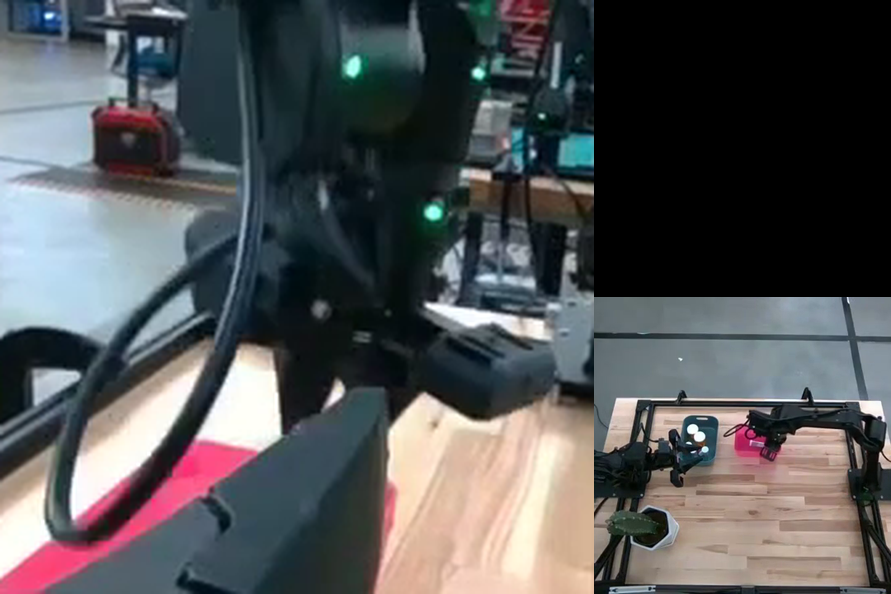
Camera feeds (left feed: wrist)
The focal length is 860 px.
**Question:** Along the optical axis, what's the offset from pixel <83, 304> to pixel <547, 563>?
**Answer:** -3.03 meters

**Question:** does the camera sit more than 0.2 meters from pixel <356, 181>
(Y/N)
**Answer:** Y

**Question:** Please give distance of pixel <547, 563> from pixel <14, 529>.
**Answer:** 0.31 meters

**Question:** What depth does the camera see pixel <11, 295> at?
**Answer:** 3.56 meters

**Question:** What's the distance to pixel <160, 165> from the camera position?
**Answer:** 5.47 meters

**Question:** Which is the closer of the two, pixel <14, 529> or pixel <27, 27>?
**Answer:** pixel <14, 529>

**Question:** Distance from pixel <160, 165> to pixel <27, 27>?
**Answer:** 1.35 meters

